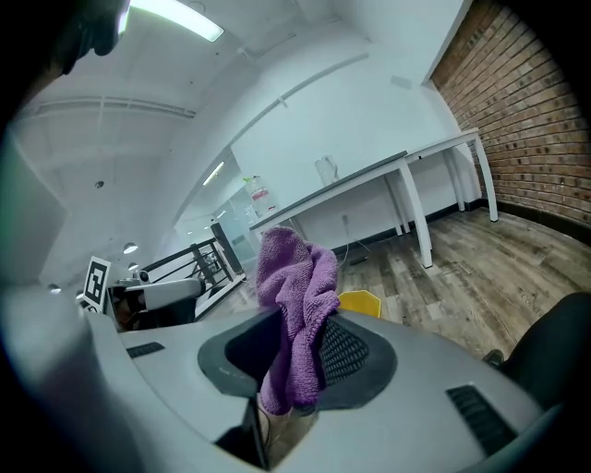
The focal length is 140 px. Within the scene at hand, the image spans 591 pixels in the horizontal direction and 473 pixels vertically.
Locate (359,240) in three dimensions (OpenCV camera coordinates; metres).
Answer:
(0.705, 0.022, 1.570)

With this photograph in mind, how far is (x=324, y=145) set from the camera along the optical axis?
1.35m

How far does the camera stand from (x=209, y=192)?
3.23m

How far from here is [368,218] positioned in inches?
57.32

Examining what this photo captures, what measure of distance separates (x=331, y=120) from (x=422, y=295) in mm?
1745

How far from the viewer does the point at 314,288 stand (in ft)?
0.32

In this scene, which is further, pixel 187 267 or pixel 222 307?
pixel 187 267

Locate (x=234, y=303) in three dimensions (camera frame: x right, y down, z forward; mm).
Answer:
(-892, 881, 1705)

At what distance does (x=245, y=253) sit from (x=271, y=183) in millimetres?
2268

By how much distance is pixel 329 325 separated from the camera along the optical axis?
8.0 centimetres

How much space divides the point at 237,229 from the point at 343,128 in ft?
9.86

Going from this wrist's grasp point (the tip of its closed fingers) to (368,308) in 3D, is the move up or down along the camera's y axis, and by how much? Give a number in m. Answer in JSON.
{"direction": "down", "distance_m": 0.228}

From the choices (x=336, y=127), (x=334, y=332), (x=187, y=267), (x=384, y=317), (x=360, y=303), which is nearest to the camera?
(x=334, y=332)

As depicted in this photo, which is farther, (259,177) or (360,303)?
(259,177)

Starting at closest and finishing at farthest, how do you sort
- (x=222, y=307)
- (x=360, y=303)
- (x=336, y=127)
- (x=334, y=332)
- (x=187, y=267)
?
(x=334, y=332)
(x=360, y=303)
(x=336, y=127)
(x=222, y=307)
(x=187, y=267)

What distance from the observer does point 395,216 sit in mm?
1323

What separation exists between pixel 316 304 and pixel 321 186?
5.171 ft

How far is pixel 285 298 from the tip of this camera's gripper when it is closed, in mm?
11

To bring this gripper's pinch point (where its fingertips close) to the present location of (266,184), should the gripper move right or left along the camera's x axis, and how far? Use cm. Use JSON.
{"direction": "left", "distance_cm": 42.4}

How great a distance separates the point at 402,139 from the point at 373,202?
74.5 centimetres

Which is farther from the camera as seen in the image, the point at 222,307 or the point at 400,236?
the point at 222,307

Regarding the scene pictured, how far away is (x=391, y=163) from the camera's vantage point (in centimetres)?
64.1

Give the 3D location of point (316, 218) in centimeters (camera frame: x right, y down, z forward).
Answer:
(20.1, -24.5, 167.3)

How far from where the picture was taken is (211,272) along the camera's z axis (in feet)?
10.52

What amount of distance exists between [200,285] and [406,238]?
1601 millimetres

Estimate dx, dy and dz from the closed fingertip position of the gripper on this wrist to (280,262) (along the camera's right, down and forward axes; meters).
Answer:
(-0.010, -0.032, 0.013)

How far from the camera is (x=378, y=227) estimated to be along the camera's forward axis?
1451mm
